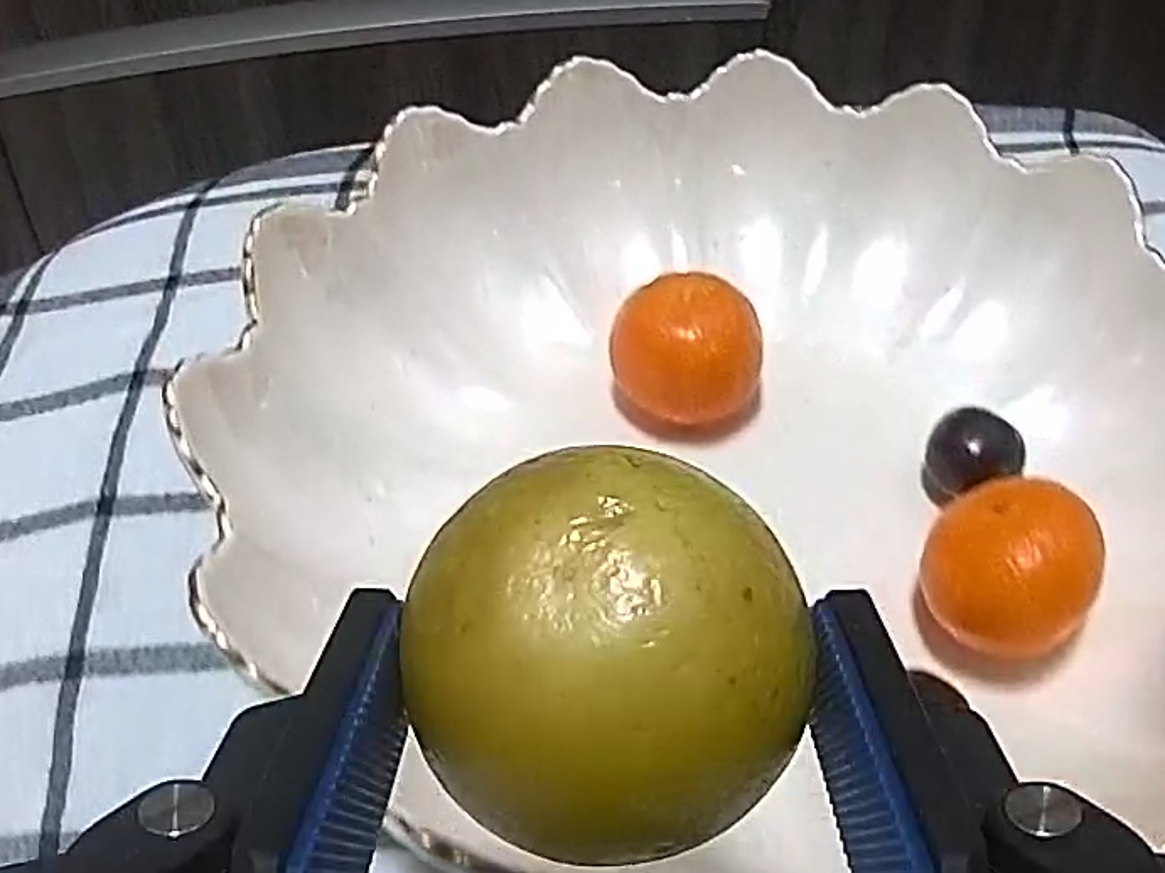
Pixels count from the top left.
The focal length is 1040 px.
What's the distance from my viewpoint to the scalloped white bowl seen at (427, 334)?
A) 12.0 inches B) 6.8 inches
A) 12.0 inches
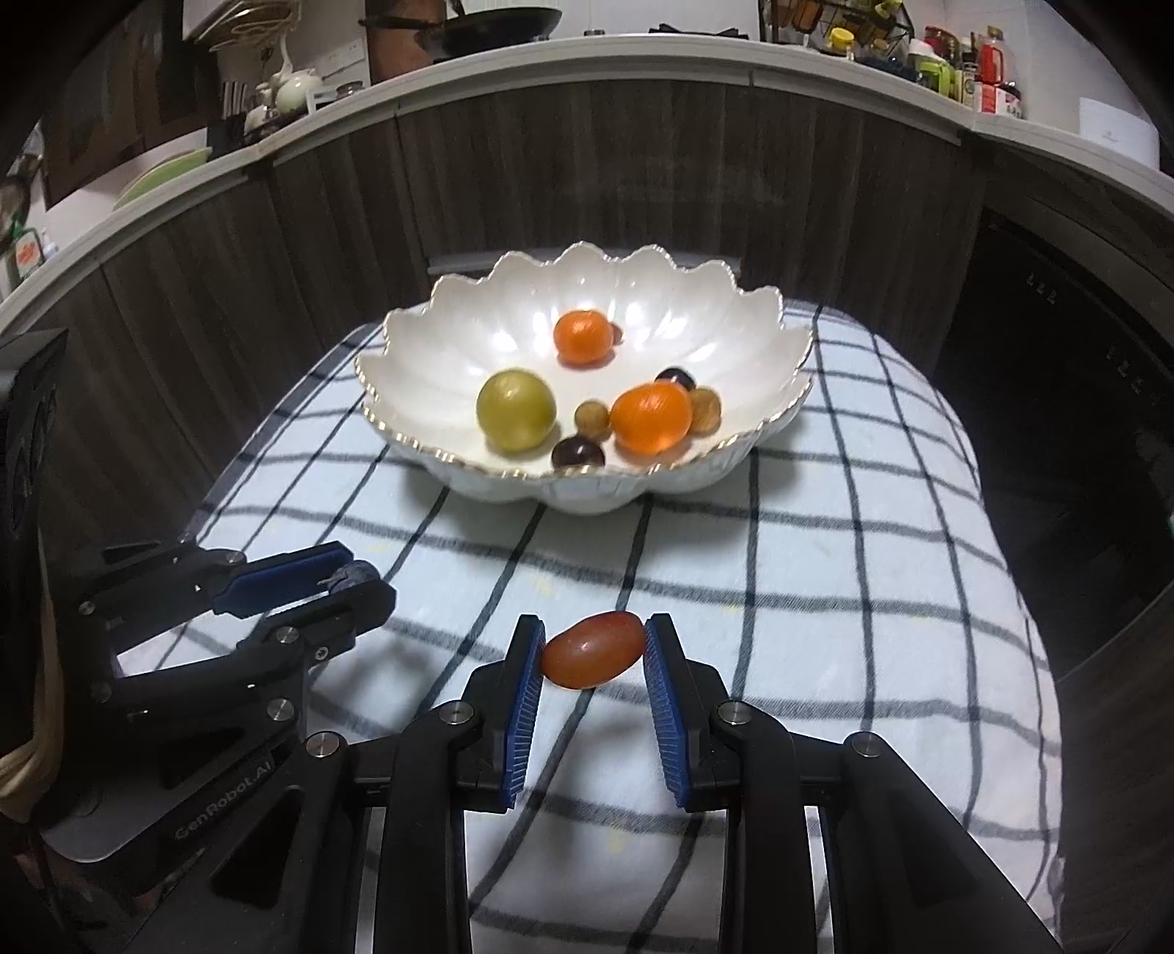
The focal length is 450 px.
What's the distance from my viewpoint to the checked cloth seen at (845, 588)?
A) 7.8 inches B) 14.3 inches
A) 7.8 inches
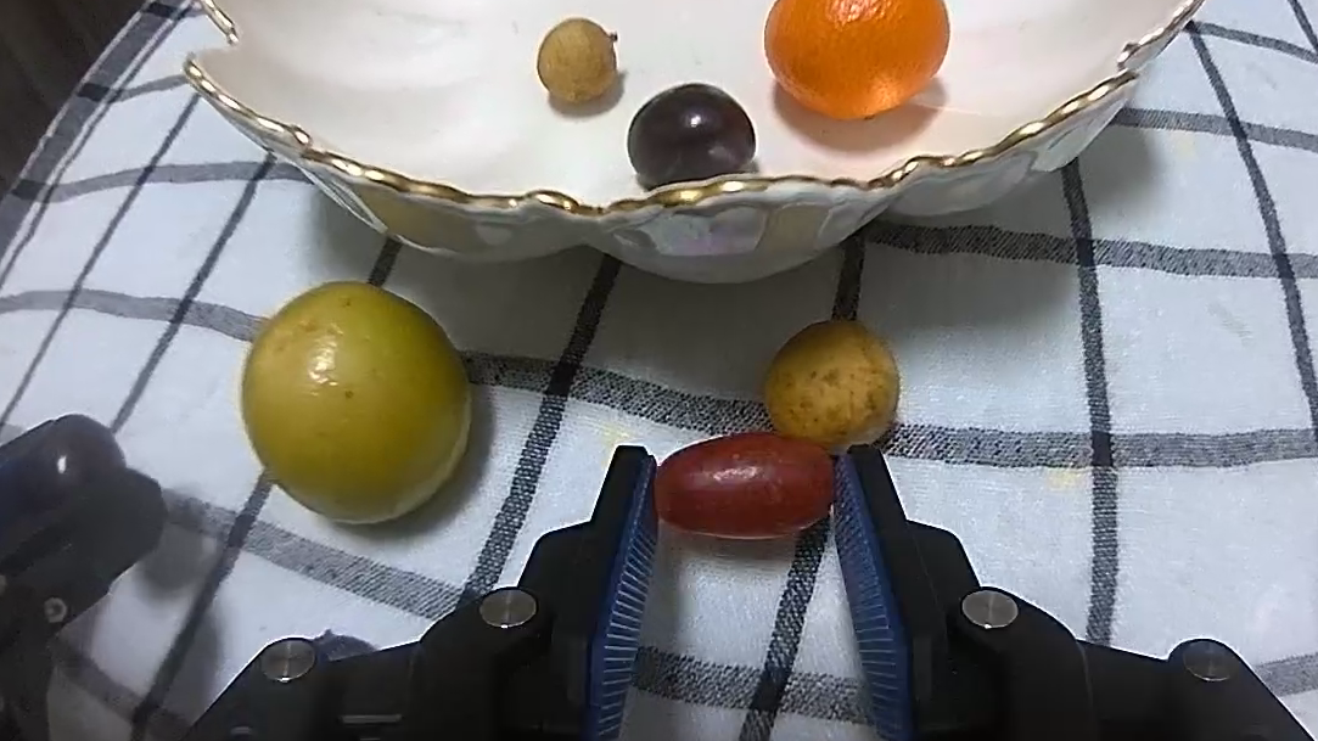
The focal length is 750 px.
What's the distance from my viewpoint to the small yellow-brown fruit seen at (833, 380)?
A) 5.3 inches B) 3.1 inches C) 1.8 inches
A) 5.3 inches
